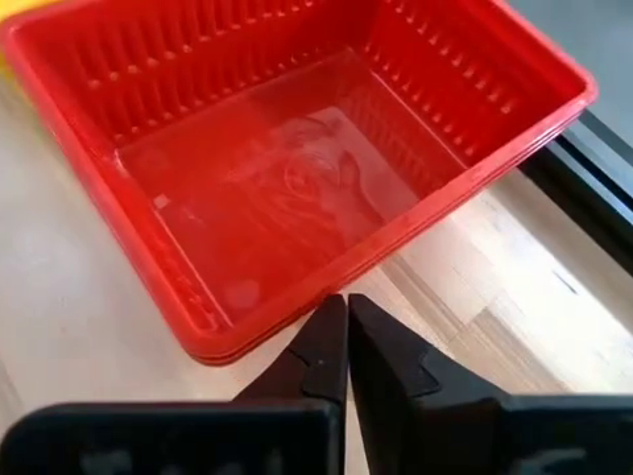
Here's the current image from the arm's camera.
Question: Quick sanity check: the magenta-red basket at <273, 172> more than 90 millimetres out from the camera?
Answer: yes

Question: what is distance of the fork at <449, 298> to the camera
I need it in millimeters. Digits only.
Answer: not visible

